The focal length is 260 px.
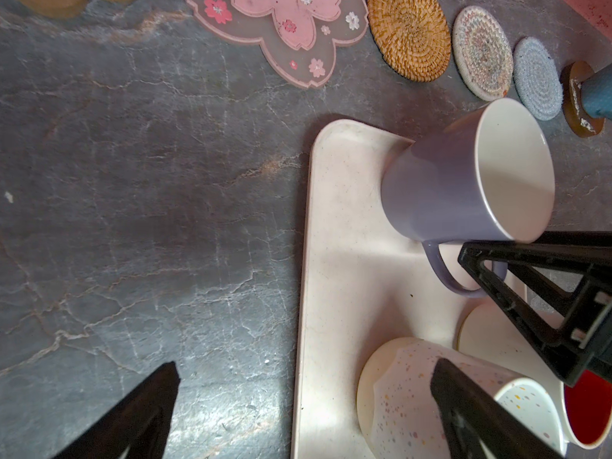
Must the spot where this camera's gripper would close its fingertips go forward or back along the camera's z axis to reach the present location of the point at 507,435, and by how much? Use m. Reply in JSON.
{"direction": "back", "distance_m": 0.032}

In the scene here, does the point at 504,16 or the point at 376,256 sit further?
the point at 504,16

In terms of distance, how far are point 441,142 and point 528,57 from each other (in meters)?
0.31

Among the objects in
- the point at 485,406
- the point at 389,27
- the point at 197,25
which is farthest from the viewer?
the point at 389,27

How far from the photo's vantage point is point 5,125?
0.440 feet

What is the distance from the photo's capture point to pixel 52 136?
0.465 ft

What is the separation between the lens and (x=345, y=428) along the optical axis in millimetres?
199

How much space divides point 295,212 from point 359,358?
121 mm

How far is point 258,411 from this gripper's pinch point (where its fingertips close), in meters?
0.11

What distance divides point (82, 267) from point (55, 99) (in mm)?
89

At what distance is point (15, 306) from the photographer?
0.431ft

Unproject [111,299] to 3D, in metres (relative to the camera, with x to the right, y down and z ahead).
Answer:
(-0.111, 0.038, 0.148)

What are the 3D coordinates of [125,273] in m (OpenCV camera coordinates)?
(-0.106, 0.024, 0.151)

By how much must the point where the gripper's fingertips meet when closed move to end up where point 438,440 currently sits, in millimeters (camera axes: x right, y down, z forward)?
(68, 49, 37)

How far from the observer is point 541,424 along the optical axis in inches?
6.17

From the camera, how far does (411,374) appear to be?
0.16 m

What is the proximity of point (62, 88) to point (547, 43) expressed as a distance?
57.7cm

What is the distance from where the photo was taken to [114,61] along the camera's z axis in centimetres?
15.6

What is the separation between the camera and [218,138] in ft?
0.59

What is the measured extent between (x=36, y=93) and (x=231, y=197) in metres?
0.12

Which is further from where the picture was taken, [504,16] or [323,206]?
[504,16]

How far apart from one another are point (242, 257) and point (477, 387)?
0.14 m

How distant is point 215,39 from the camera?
182mm

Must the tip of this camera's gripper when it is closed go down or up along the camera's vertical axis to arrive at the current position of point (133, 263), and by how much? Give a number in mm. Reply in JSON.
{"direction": "up", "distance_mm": 31}

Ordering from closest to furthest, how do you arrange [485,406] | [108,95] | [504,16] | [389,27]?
[485,406] → [108,95] → [389,27] → [504,16]

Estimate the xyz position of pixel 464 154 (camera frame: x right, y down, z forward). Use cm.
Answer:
(9.4, -4.2, 15.3)
